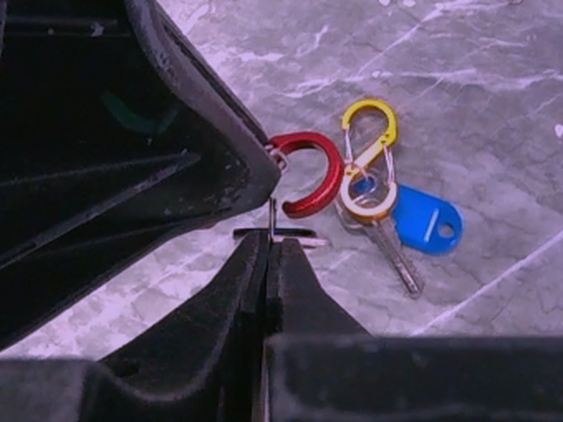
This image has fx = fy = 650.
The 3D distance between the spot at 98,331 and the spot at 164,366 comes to 0.201 metres.
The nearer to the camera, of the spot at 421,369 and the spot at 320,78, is the spot at 421,369.
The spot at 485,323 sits 0.251 metres from the camera.
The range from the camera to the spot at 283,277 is 0.116 metres.
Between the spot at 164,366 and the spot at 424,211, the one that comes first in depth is the spot at 164,366.
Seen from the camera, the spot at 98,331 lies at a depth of 0.268 metres.
